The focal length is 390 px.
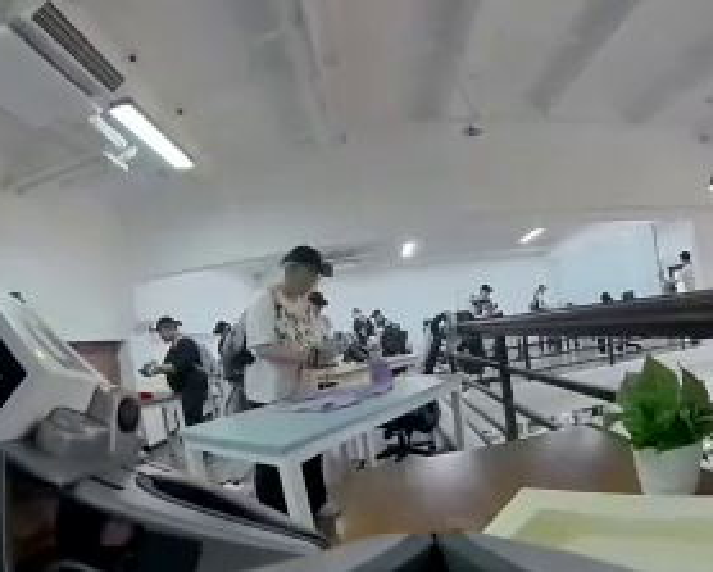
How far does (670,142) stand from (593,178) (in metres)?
1.280

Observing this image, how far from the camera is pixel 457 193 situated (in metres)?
4.469

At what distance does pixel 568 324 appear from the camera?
980 mm

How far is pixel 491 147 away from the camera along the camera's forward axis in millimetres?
4374

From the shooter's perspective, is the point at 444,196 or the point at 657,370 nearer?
the point at 657,370

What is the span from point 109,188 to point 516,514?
5.590m

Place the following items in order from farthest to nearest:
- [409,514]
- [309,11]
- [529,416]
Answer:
[309,11], [529,416], [409,514]

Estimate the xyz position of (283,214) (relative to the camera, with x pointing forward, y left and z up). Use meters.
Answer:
(4.651, 0.861, 0.844)

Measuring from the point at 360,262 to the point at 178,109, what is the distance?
104.50 inches

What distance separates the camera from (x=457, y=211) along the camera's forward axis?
4.475 meters

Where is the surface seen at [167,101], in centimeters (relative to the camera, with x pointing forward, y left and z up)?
(352.4, 180.0, 174.8)

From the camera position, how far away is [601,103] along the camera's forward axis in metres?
3.865

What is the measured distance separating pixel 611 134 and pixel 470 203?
6.807ft

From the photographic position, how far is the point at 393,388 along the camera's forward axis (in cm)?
184.7

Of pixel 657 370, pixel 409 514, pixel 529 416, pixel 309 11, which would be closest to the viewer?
pixel 657 370

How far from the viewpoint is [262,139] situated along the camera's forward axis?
4.418 meters

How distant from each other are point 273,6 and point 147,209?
9.702 feet

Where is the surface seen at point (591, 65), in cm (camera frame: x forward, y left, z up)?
(331.0, -225.5, 234.7)

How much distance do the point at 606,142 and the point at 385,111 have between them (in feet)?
8.996

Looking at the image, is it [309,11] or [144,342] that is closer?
[309,11]

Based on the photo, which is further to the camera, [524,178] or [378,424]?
[524,178]

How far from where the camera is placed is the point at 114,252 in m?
4.698

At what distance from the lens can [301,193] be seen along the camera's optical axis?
4.620 meters
